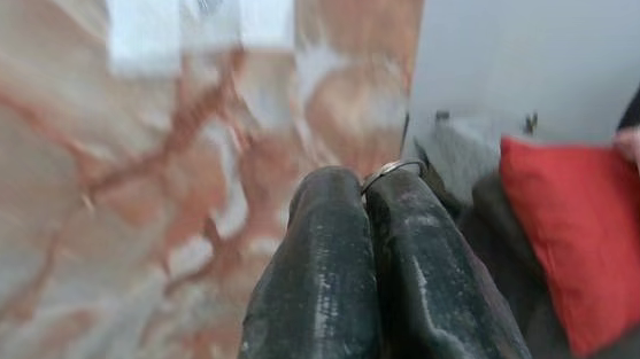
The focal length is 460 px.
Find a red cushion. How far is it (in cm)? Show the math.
Pixel: (568, 237)
Edge pixels: (555, 145), (632, 326)
Size in the image = sqrt((632 - 555)^2 + (326 - 145)^2) = 197 px
Actual size: about 34.7 cm
Depth = focal length * actual size / size in the image = 460 * 34.7 / 197 = 81.0 cm
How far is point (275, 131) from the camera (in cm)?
30.3
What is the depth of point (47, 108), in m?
0.212
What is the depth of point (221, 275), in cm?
31.5
